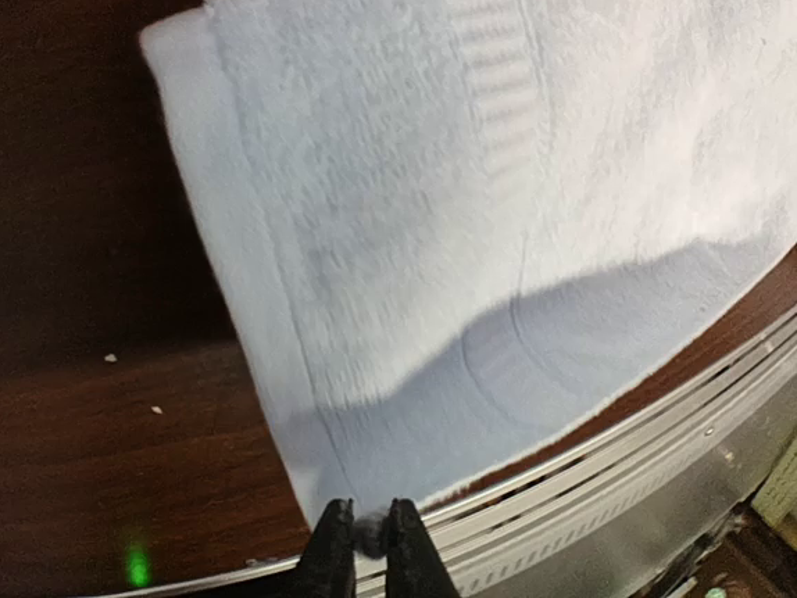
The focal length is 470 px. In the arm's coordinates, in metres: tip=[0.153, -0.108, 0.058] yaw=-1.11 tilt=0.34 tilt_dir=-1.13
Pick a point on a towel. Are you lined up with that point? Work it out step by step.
Towel: at (489, 171)
Where the gripper would land: (322, 412)
Gap right in the picture ~ 0.050 m
Gap up in the picture ~ 0.062 m
Picture right, in the arm's axes = (cos(yaw), sin(yaw)) = (cos(-1.11), sin(-1.11)) = (0.445, -0.896)
Picture up, in the arm's axes = (-sin(yaw), cos(yaw)) = (0.896, 0.445)
Move = gap right * picture right + gap up * picture up = 0.050 * (0.445, -0.896) + 0.062 * (0.896, 0.445) = (0.078, -0.017) m
Target = tip + move = (0.153, -0.108) + (0.078, -0.017) = (0.231, -0.125) m
Length of the move = sqrt(0.078**2 + (-0.017)**2) = 0.080 m
Lined up (within 0.02 m)? 0.080 >= 0.02, so no
